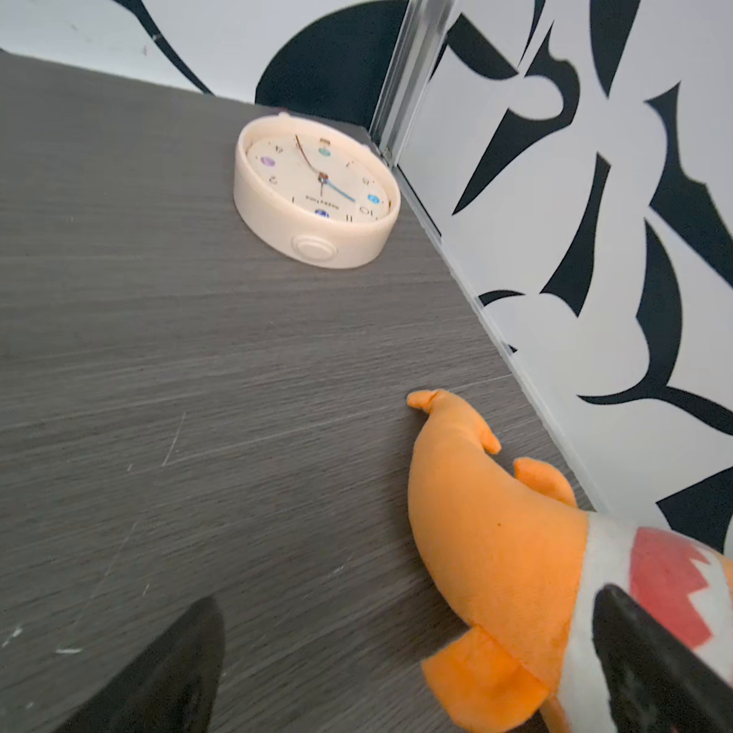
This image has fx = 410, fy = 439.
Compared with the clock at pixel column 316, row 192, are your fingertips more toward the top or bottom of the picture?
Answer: Bottom.
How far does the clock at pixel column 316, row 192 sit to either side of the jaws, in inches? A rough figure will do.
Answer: Left by 3in.
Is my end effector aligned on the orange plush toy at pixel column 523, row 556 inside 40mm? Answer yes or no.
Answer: No.
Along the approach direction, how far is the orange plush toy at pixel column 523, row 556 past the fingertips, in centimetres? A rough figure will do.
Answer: About 5cm.
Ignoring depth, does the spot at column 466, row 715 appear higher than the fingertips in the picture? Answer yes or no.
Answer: No.
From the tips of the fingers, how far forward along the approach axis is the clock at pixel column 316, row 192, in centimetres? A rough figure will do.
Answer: About 26cm.
